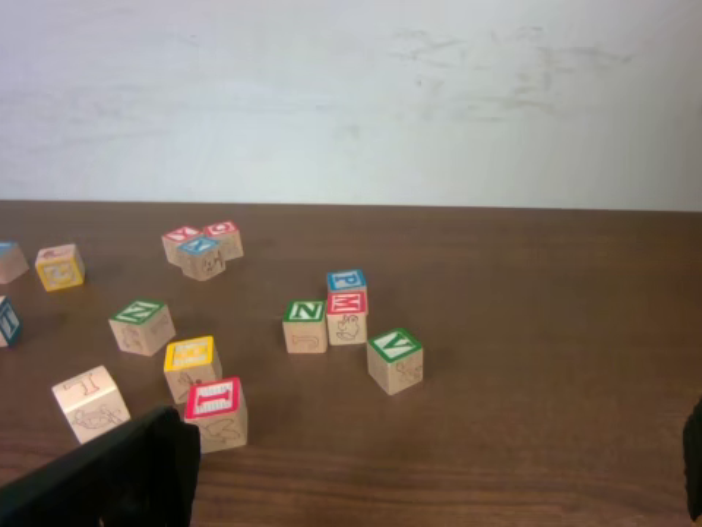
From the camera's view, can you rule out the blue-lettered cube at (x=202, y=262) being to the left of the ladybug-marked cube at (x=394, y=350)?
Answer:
No
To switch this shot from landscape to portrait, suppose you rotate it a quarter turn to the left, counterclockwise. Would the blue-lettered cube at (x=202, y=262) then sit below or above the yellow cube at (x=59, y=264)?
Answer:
Above
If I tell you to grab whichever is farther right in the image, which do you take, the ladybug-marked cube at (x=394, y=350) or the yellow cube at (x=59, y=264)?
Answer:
The ladybug-marked cube
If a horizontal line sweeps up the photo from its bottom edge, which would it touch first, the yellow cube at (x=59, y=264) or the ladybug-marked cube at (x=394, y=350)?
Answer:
The ladybug-marked cube
